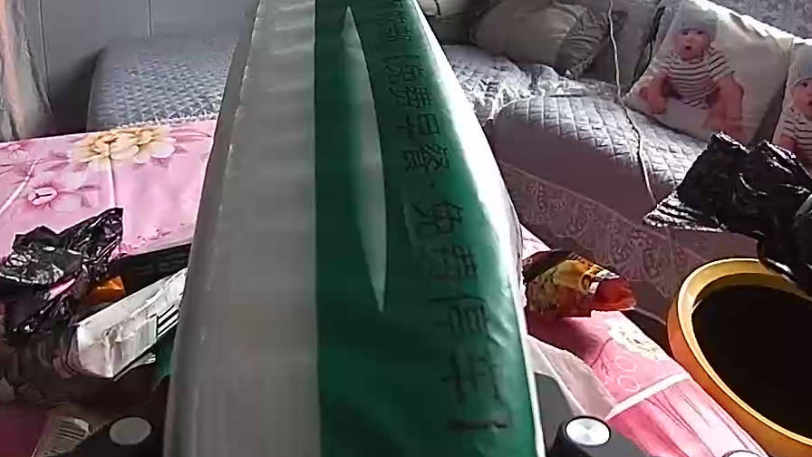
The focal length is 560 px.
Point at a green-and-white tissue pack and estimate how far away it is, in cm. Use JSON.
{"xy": [353, 442], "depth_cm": 6.1}
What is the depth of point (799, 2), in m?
1.135
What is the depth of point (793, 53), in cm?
106.8
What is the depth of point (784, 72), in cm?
108.7
